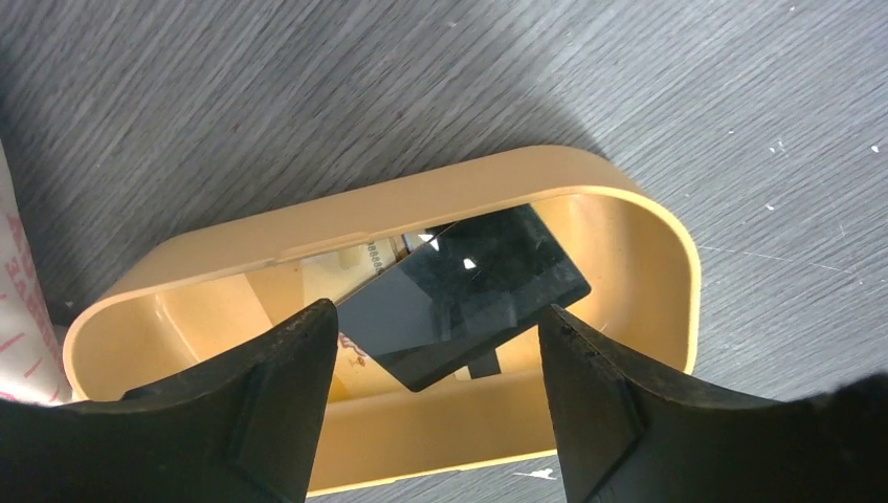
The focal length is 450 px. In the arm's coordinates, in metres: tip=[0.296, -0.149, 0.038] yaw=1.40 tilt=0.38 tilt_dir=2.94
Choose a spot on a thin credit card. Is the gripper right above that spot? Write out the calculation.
Thin credit card: at (464, 293)
Spot straight below the gripper: (436, 284)
Gap right in the image ≈ 0.010 m
Gap up in the image ≈ -0.004 m
Image right, in the arm's axes = (cos(yaw), sin(yaw)) = (cos(1.40), sin(1.40)) = (0.170, 0.985)
Image up, in the arm's axes = (-sin(yaw), cos(yaw)) = (-0.985, 0.170)
Move = gap right × image right + gap up × image up = 0.010 × (0.170, 0.985) + (-0.004) × (-0.985, 0.170) = (0.006, 0.009) m
New position = tip + move = (0.296, -0.149) + (0.006, 0.009) = (0.302, -0.140) m
Distance to move = √(0.006² + 0.009²) = 0.011 m
Lined up (within 0.02 m)? 0.011 < 0.02, so yes
